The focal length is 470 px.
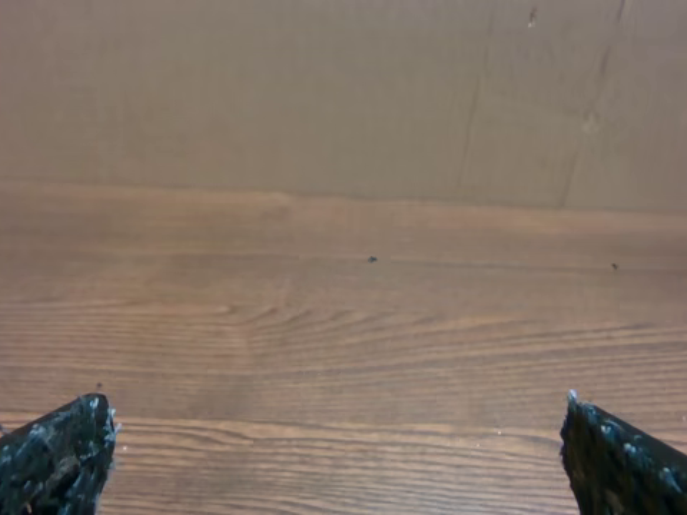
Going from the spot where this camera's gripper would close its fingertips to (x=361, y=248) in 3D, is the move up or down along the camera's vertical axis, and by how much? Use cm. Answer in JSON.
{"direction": "up", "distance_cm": 4.4}

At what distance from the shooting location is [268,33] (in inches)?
21.05

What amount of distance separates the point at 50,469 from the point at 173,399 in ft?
0.832

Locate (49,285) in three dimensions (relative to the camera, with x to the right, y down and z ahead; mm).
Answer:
(-264, 25, 416)

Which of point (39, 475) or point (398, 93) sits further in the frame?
point (398, 93)

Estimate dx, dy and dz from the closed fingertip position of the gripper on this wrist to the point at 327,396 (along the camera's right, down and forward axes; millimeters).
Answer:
(-11, 63, 227)

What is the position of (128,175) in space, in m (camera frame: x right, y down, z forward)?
(-0.287, -0.110, 0.619)

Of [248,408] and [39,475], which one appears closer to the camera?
[39,475]

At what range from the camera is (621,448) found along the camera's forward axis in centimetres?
7.7

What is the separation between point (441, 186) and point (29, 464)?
0.596 metres

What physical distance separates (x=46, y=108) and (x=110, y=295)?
0.323 metres

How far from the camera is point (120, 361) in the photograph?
340mm

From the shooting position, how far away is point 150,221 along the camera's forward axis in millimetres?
533

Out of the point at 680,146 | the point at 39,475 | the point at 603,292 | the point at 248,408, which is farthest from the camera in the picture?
the point at 680,146

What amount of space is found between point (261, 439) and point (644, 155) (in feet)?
1.964

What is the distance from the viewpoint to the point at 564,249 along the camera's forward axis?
52.7 cm

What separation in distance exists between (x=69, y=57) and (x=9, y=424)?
1.455 feet

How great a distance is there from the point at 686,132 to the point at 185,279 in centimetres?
63.3

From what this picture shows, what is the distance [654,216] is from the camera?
0.623 meters

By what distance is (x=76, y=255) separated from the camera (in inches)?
18.15

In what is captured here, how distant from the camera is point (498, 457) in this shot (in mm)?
287

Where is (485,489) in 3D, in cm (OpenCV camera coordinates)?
(8.3, 13.5, 26.7)

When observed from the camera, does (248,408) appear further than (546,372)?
No

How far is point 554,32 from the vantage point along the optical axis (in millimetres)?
533

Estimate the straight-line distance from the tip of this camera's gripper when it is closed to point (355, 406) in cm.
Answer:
23.1

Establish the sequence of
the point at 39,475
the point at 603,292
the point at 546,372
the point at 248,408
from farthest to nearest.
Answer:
the point at 603,292, the point at 546,372, the point at 248,408, the point at 39,475

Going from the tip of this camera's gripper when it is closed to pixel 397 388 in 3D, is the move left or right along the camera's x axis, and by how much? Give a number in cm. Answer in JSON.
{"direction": "right", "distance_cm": 3.9}
